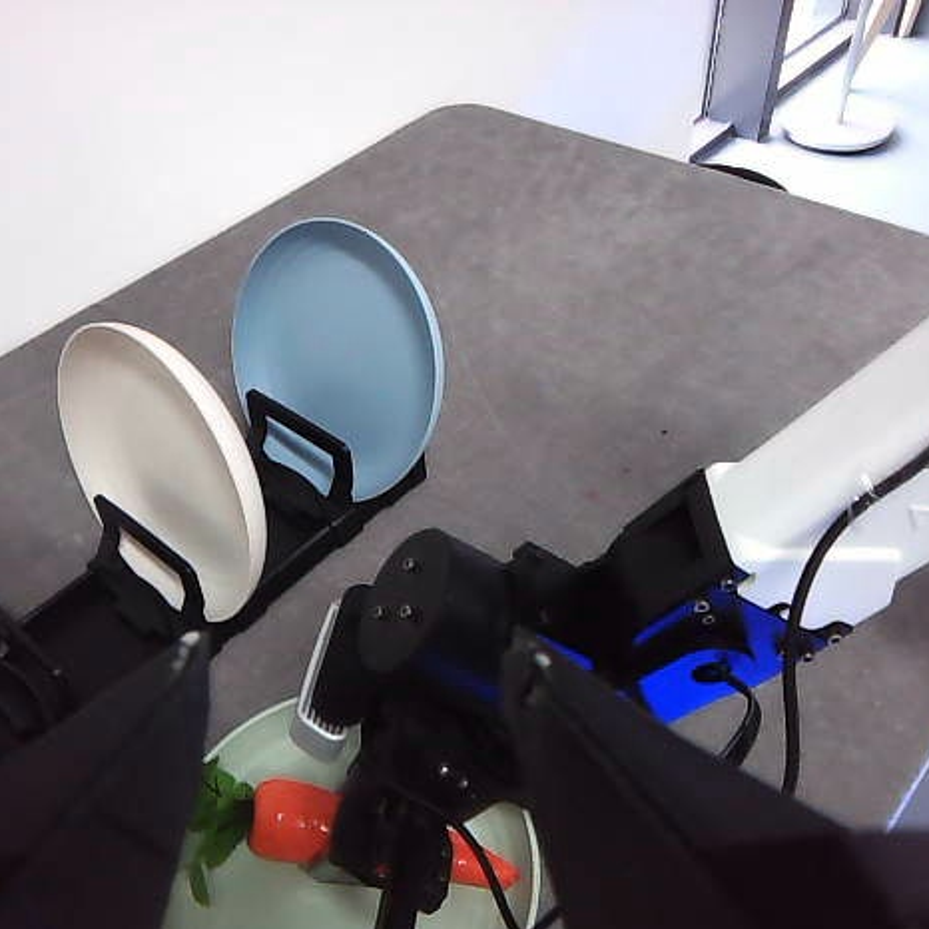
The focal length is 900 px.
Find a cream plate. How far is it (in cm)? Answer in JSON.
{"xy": [166, 467], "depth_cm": 59.8}
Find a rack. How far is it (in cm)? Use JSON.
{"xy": [6, 668], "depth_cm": 57.5}
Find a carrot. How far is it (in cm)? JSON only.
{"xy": [298, 820], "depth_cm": 47.7}
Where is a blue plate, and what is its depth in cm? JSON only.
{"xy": [341, 349], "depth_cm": 65.1}
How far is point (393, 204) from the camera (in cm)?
99.4
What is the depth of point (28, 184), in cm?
81.6
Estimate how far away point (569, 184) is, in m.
0.983
